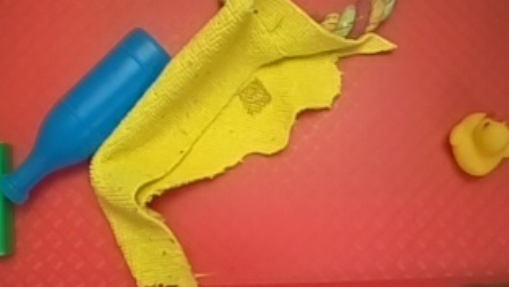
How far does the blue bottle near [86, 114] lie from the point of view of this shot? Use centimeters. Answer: It's 26.7 centimeters away.
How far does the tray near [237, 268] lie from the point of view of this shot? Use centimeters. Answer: It's 28.5 centimeters away.
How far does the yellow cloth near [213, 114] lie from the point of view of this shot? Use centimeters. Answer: It's 28.3 centimeters away.
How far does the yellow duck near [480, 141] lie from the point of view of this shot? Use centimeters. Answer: It's 28.1 centimeters away.
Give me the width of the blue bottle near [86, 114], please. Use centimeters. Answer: Probably around 3.0 centimeters.
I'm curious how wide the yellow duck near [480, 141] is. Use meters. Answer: That'd be about 0.032 meters.
